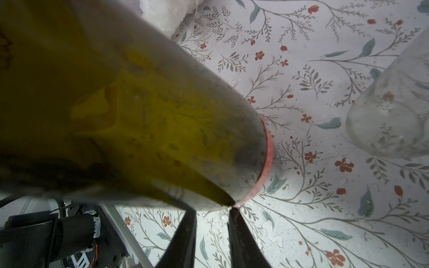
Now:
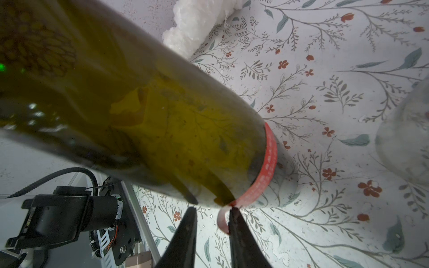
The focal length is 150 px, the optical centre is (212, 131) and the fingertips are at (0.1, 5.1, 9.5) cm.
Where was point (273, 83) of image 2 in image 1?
[252, 74]
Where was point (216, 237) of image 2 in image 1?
[211, 234]
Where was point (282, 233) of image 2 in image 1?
[274, 218]
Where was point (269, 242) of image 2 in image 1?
[263, 228]
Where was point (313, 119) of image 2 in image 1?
[292, 107]
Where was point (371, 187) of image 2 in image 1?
[345, 163]
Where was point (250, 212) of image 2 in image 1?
[242, 204]
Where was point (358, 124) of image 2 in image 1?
[330, 109]
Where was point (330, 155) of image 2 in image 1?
[309, 139]
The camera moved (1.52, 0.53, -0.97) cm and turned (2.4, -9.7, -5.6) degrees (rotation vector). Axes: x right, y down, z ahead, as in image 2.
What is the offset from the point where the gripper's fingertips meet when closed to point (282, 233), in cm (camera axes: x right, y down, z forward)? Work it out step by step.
Match in image 1: (274, 218)
Lens distortion: small
Corrected for the turn = (274, 218) rotated by (-2.4, 9.7, 5.6) degrees = (298, 242)
Disparity in x = 298 − 282 = 16 px
Pixels from centre = 298 − 212 = 86 px
Depth = (focal length × move right − pixels from centre × move ahead) ÷ disparity = (150 × 1.52 − 86 × (-0.97)) ÷ 16 = (228 − (-83.42)) ÷ 16 = 311.42 ÷ 16 = 19.5 cm
Right of the camera ≈ 9.0 cm
Down from the camera ≈ 12.5 cm
Offset = (right, down, depth) − fingertips = (9.0, 12.5, 19.5) − (0.1, 5.1, 9.5) = (8.9, 7.4, 10.0) cm
Between the fingers? no
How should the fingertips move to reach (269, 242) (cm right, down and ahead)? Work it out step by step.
Match in image 1: (263, 228)
Lens distortion: small
Corrected for the turn = (263, 228) rotated by (-2.4, 9.7, 5.6) degrees = (284, 251)
Disparity in x = 284 − 269 = 15 px
Pixels from centre = 284 − 212 = 72 px
Depth = (focal length × move right − pixels from centre × move ahead) ÷ disparity = (150 × 1.52 − 72 × (-0.97)) ÷ 15 = (228 − (-69.84)) ÷ 15 = 297.84 ÷ 15 = 19.9 cm
Right of the camera ≈ 7.6 cm
Down from the camera ≈ 13.8 cm
Offset = (right, down, depth) − fingertips = (7.6, 13.8, 19.9) − (0.1, 5.1, 9.5) = (7.5, 8.7, 10.4) cm
Between the fingers? no
